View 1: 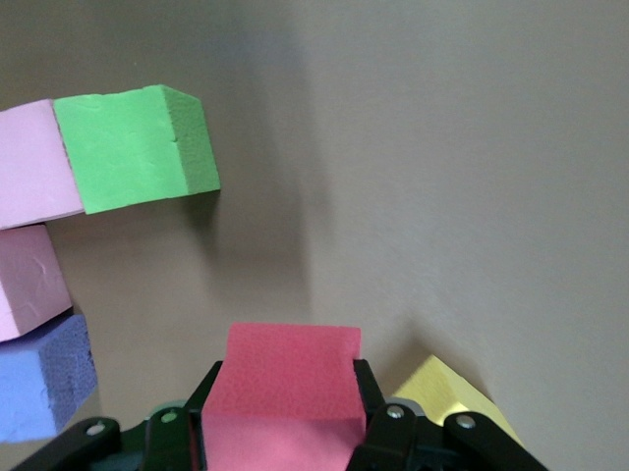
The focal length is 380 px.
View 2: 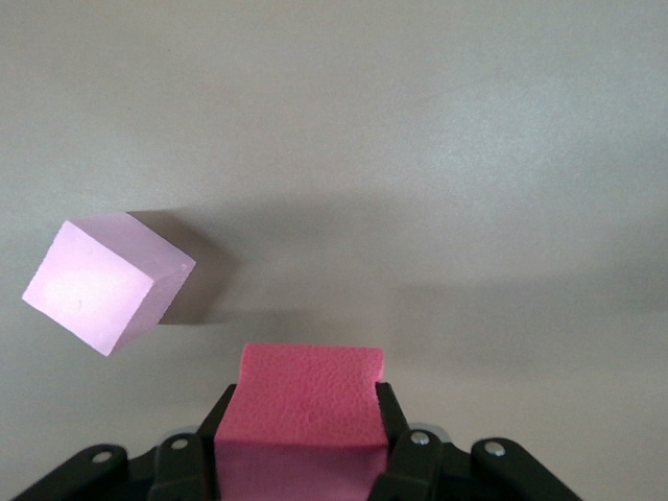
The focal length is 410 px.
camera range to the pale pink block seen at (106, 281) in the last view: 9.2 inches.
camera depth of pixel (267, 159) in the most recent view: 10.8 inches.
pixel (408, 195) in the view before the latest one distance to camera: 10.2 inches.
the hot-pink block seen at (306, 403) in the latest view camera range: 5.3 inches.
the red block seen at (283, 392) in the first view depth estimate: 5.0 inches.
